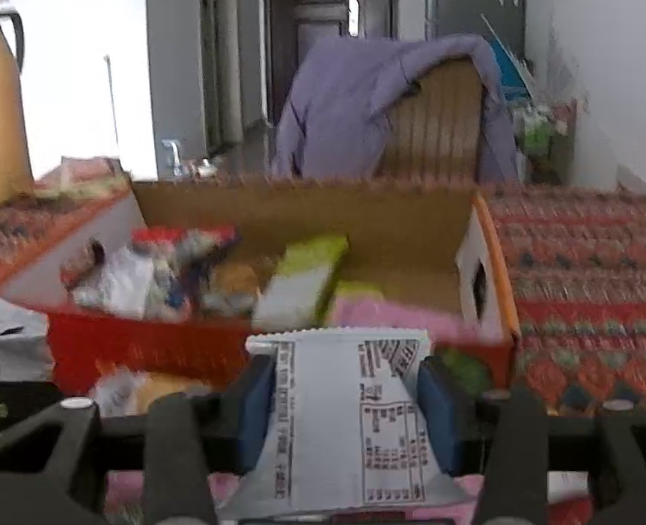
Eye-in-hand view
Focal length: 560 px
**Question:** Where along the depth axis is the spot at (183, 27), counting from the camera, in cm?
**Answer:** 309.1 centimeters

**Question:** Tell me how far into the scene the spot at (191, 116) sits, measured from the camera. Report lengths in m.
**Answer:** 3.360 meters

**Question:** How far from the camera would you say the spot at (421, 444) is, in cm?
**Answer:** 11.8 centimeters

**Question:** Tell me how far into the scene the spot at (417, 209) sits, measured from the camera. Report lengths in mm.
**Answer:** 476 millimeters

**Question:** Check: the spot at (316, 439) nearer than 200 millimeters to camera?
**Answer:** Yes

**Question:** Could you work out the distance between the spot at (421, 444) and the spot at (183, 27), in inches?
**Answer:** 134.8 inches

